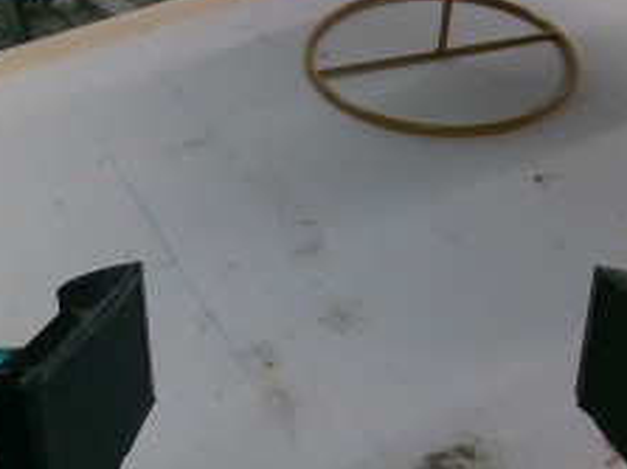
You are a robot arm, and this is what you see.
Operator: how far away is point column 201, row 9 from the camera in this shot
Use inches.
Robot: 17.1 inches
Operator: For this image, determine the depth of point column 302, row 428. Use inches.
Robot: 8.4 inches
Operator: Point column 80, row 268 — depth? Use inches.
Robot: 10.6 inches
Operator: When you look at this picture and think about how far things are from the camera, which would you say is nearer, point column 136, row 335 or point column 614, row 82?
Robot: Point column 136, row 335
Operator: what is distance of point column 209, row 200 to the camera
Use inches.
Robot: 11.7 inches
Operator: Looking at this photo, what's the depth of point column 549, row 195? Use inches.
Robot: 11.5 inches
